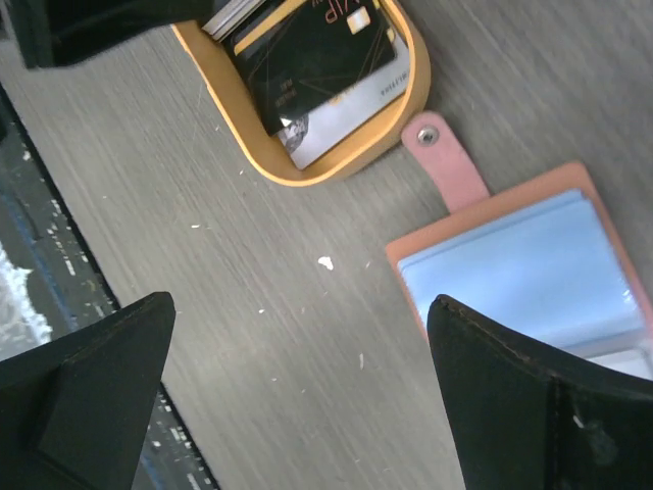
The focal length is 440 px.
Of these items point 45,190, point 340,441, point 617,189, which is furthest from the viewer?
point 45,190

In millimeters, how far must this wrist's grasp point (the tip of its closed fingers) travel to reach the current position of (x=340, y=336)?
137

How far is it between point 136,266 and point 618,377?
13.40 inches

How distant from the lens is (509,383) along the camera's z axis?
0.305 feet

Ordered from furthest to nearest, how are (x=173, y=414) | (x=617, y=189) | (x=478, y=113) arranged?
1. (x=173, y=414)
2. (x=478, y=113)
3. (x=617, y=189)

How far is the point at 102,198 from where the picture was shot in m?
0.36

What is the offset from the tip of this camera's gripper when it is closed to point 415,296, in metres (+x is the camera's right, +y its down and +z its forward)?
(0.059, 0.008, 0.096)

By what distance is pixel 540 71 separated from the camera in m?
0.21

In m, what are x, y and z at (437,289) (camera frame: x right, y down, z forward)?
(0.059, 0.024, 0.239)

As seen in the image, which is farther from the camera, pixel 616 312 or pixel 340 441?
pixel 340 441

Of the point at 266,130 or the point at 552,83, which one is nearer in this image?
the point at 552,83

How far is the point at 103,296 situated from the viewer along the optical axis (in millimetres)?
375

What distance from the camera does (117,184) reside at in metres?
0.34

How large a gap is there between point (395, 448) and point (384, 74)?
0.22 m

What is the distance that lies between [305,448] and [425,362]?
0.11 metres

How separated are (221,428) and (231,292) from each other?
11.3 centimetres

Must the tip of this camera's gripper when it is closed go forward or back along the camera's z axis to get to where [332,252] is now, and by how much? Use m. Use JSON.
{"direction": "forward", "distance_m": 0.123}

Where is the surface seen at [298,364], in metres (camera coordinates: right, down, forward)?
(-0.019, 0.081, 0.296)

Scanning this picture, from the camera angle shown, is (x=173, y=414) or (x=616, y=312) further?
(x=173, y=414)

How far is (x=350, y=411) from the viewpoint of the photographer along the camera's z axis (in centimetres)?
28.4

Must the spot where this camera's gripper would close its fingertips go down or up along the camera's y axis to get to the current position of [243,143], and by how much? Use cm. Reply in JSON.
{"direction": "up", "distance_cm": 7.4}

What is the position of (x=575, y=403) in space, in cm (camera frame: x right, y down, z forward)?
(3.9, 2.5, 7.1)

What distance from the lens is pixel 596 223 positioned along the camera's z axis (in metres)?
0.20

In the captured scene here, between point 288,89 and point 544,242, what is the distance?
15.7 centimetres

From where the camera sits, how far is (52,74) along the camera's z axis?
1.179 feet

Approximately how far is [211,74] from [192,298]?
16.4cm

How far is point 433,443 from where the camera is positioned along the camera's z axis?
26.3 cm
